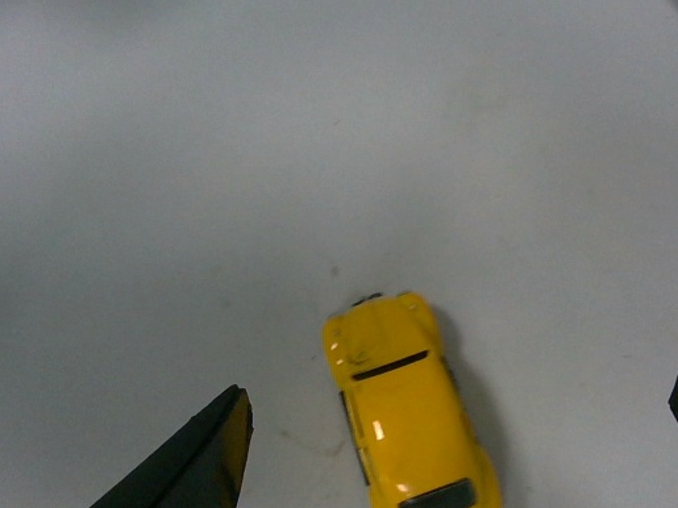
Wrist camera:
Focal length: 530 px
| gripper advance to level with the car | 1.7 inches |
